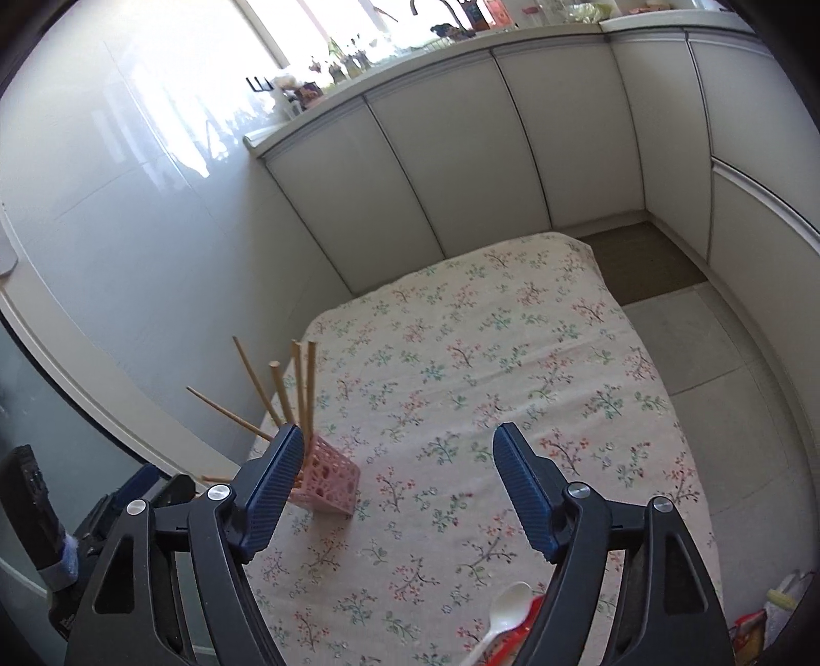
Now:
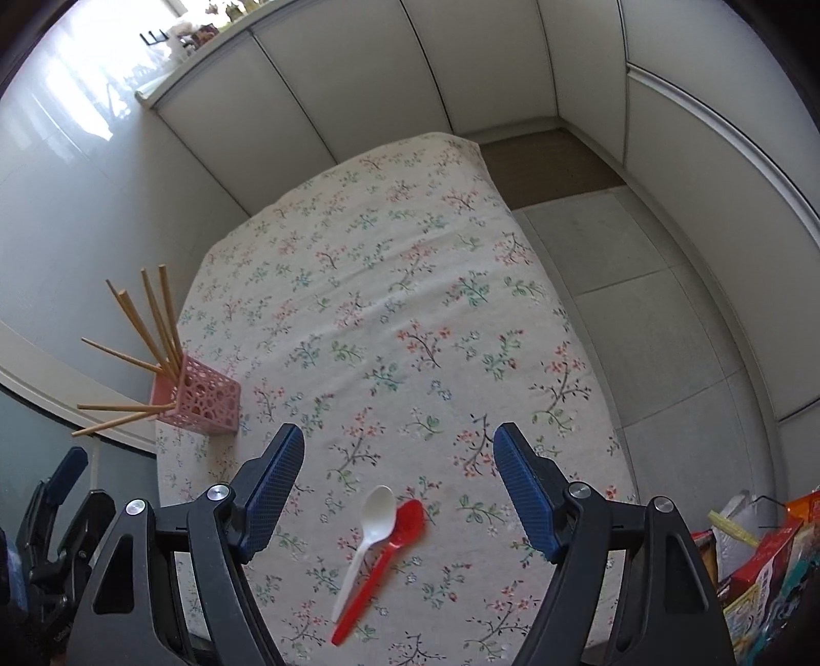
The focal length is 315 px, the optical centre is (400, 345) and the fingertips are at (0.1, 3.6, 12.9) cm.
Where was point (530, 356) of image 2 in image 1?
[655, 466]
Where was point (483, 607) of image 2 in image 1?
out of view
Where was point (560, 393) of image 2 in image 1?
[676, 497]
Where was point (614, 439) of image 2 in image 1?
[712, 534]
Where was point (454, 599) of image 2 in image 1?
out of view
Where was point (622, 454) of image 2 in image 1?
[716, 546]
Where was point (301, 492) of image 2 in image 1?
[424, 583]
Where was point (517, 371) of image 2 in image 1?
[644, 479]
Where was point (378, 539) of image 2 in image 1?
[506, 629]
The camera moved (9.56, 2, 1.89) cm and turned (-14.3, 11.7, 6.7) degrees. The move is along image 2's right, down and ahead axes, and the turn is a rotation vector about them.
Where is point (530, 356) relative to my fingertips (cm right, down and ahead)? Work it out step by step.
Match in image 1: (655, 466)
Lens distortion: too large to triangulate
Depth ≈ 27.2 cm
Right of the camera ≈ 11.9 cm
Down from the camera ≈ 1.0 cm
Offset = (right, down, depth) − fingertips = (11.9, 1.0, 27.2) − (0.1, 3.6, 12.9) = (11.8, -2.6, 14.3) cm
Would the fingertips close on that exact spot? no
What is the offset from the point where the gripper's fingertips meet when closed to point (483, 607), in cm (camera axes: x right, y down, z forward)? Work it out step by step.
Match in image 1: out of view, so can't triangulate
Depth ≈ 19.1 cm
Right of the camera ≈ 7.0 cm
Down from the camera ≈ 22.2 cm
Offset = (right, down, depth) − fingertips = (7.0, 22.2, 19.1) − (0.1, 3.6, 12.9) = (6.9, 18.6, 6.2) cm
Would the fingertips close on that exact spot? no
